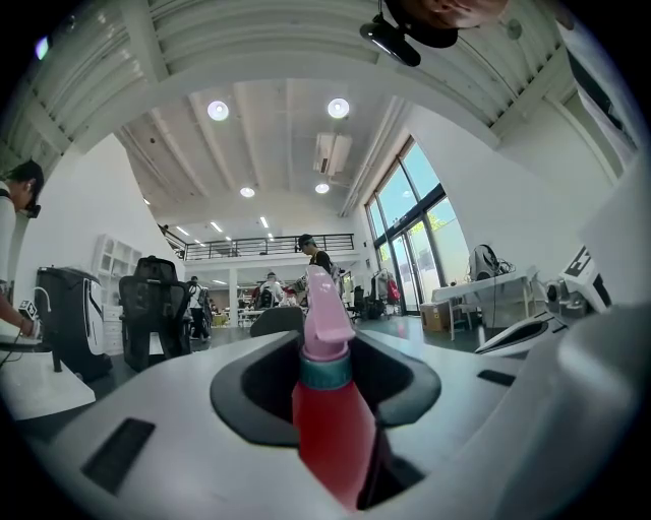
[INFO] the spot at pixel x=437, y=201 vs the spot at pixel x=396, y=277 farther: the spot at pixel x=396, y=277
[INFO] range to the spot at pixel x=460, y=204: 2.04 m
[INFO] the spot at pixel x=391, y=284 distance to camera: 4.11 m
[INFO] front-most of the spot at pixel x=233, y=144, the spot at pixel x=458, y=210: the spot at pixel x=458, y=210
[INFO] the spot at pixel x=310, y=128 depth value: 3.95 m
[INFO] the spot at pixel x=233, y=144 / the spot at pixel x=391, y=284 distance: 6.85 m
